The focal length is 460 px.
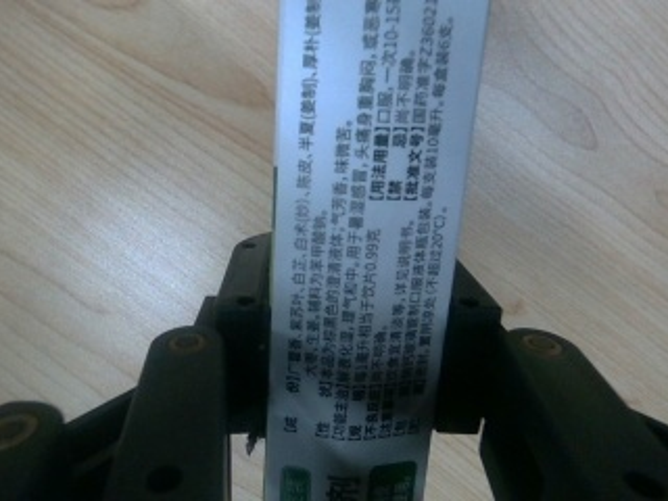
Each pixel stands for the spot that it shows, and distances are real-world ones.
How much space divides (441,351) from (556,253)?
0.12m

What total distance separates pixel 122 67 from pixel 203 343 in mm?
110

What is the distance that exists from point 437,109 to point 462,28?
11 millimetres

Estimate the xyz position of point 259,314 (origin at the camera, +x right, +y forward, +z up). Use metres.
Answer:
(-0.013, 0.077, -0.011)

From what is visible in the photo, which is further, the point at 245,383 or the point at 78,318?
the point at 78,318

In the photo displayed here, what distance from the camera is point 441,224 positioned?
71 mm

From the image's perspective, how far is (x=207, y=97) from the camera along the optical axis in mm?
144

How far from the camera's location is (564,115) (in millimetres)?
160

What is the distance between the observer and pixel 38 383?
0.16 meters

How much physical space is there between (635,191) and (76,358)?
21.1 cm

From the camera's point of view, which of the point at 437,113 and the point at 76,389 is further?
the point at 76,389

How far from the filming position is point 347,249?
0.07 m

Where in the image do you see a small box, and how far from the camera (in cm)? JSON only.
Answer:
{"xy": [372, 209], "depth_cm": 6.9}

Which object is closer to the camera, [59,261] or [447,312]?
[447,312]

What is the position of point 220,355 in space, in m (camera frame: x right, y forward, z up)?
(-0.018, 0.069, -0.016)

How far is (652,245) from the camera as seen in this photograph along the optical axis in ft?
0.57

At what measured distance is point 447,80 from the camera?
6.5 cm

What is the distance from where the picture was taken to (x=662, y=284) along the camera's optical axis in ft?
0.59
